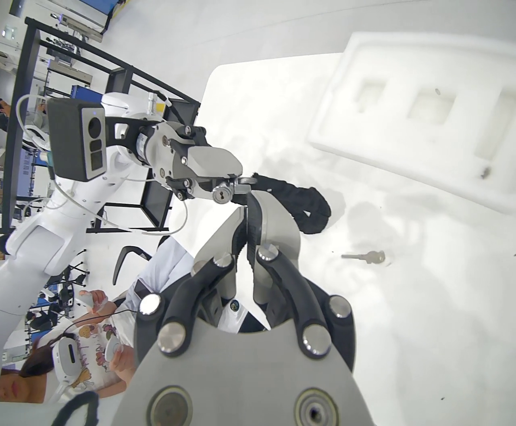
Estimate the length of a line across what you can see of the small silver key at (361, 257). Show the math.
Real size: about 7.0 cm
Opposite edges: (341, 257), (385, 257)
Size in pixels = 385 - 341 = 44 px
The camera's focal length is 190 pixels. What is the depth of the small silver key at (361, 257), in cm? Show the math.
Distance from the camera = focal length * real size / size in pixels = 190 * 7.0 / 44 = 30.2 cm
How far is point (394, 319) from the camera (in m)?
0.288
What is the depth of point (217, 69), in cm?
60.7
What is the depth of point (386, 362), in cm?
28.6
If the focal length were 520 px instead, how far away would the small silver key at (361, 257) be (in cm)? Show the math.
Distance from the camera = focal length * real size / size in pixels = 520 * 7.0 / 44 = 82.7 cm
